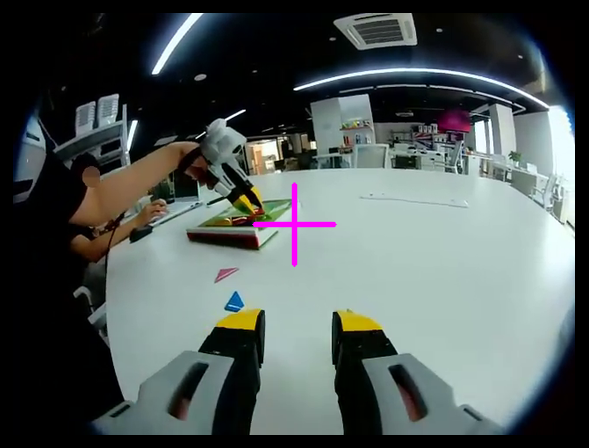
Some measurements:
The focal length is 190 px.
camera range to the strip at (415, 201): 40 centimeters
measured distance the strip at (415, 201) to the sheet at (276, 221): 34 centimeters
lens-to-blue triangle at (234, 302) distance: 19 centimeters
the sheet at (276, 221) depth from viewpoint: 35 centimeters
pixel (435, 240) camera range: 23 centimeters
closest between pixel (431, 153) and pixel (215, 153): Pixel (215, 153)
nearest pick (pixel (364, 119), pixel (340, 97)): Pixel (364, 119)
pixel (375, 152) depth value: 187 centimeters
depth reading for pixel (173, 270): 27 centimeters
